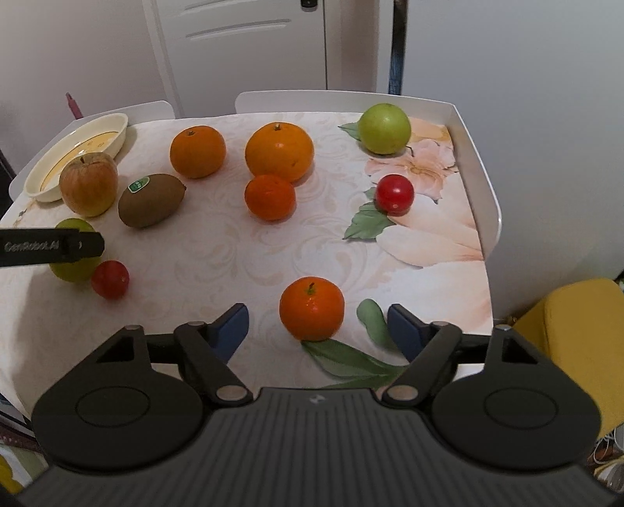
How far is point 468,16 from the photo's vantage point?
0.808ft

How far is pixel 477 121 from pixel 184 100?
1.37 metres

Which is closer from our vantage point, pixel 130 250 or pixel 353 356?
pixel 353 356

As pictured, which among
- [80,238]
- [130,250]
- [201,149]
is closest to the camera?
[80,238]

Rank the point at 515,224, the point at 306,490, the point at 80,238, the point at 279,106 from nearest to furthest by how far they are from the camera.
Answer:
the point at 306,490 < the point at 80,238 < the point at 279,106 < the point at 515,224

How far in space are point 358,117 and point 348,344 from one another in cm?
26.3

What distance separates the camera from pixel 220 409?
5.1 cm

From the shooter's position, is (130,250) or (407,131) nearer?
(130,250)

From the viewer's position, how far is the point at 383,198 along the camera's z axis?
22.0 centimetres

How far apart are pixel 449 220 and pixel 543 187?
38.6cm

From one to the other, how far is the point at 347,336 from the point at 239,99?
1.028ft

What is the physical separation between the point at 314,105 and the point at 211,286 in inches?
9.77

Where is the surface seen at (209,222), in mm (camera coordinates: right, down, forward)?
(-90, -17, 231)

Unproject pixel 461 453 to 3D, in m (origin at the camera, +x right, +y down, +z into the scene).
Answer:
(0.026, 0.038, 0.037)

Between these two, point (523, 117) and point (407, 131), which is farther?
point (523, 117)

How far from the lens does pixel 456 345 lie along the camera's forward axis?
0.08 metres

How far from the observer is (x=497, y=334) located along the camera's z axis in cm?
7.8

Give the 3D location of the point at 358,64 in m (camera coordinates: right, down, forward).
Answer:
(0.165, -0.712, 1.001)

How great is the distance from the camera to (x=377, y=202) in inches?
8.94

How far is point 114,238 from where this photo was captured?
0.22 metres

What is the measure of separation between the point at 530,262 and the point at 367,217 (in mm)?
612

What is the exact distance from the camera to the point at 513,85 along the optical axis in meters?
0.30

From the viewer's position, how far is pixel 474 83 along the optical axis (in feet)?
1.04
